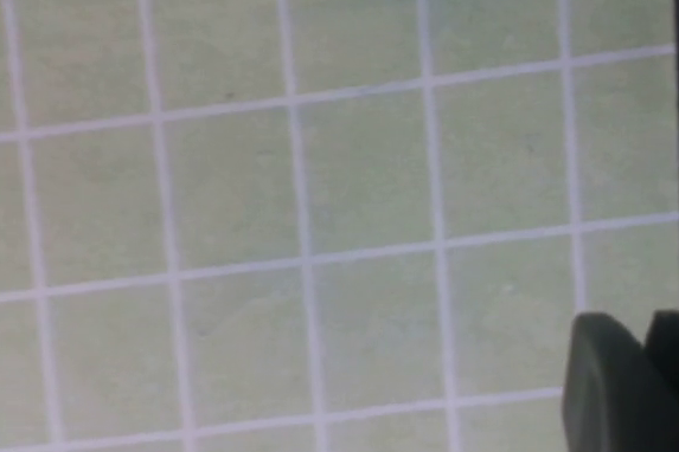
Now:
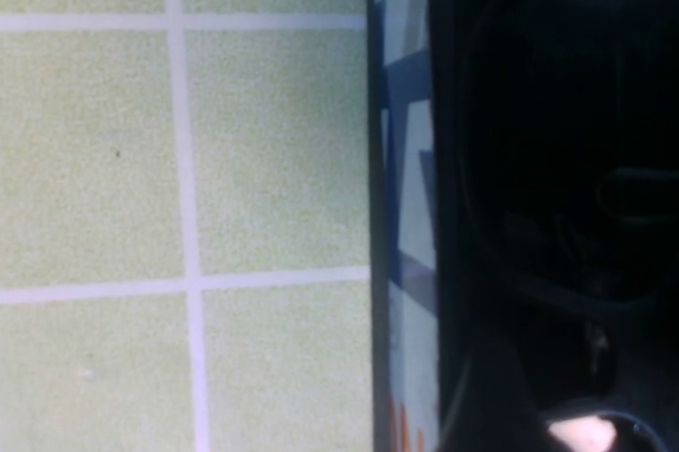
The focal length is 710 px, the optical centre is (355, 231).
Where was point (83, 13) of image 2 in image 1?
[506, 66]
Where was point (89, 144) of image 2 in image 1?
[511, 145]
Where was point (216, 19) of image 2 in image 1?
[585, 58]
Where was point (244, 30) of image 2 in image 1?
[603, 62]
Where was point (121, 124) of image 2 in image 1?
[530, 130]
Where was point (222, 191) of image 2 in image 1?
[593, 166]
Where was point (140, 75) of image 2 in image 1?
[540, 98]
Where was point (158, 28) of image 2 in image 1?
[550, 69]
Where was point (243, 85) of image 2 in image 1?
[604, 97]
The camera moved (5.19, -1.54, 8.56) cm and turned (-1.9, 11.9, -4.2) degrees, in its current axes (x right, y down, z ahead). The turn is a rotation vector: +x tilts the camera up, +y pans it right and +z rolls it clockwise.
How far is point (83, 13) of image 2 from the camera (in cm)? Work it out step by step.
Same point in image 1: (506, 66)
Lens distortion: small
Without the rotation = (506, 66) rotated by (1.9, -11.9, 4.2) degrees = (369, 51)
Disparity in x = 369 - 83 = 286 px
Pixels from centre = 369 - 355 = 14 px
Depth = (focal length × move right - pixels from centre × move ahead) / disparity = (710 × 5.19 - 14 × 8.56) / 286 = (3684.9 - 119.84) / 286 = 3565.06 / 286 = 12.5 cm
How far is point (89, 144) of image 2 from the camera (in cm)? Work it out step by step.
Same point in image 1: (511, 145)
Lens distortion: small
Without the rotation = (511, 145) rotated by (1.9, -11.9, 4.2) degrees = (368, 129)
Disparity in x = 368 - 89 = 279 px
Pixels from centre = 368 - 355 = 13 px
Depth = (focal length × move right - pixels from centre × move ahead) / disparity = (710 × 5.19 - 13 × 8.56) / 279 = (3684.9 - 111.28) / 279 = 3573.62 / 279 = 12.8 cm
